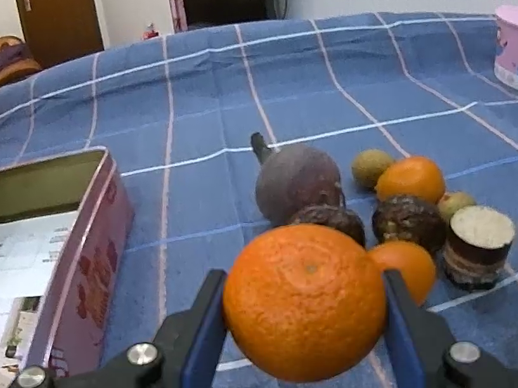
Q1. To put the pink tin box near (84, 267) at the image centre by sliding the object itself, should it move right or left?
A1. Right.

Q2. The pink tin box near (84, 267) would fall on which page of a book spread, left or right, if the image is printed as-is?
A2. Left.

